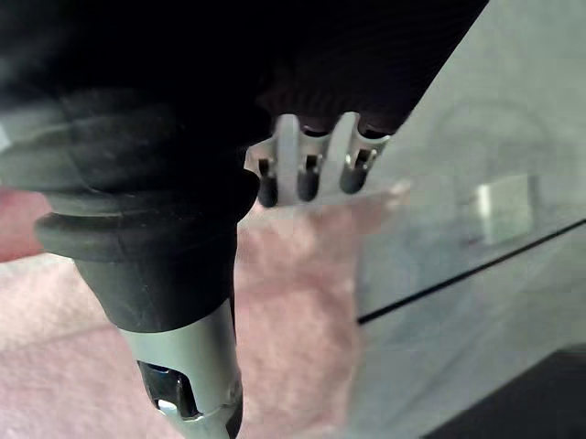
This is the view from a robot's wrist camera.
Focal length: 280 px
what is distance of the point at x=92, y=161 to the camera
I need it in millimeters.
Roughly 45 millimeters from the viewpoint.
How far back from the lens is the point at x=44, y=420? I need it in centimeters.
Around 25.5 centimeters.
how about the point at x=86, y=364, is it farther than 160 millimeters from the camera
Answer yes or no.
Yes
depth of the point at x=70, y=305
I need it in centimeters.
Estimated at 24.7 centimeters.
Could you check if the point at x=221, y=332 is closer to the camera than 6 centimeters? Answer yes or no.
No
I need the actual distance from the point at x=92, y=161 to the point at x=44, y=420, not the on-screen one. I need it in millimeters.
It's about 344 millimeters.
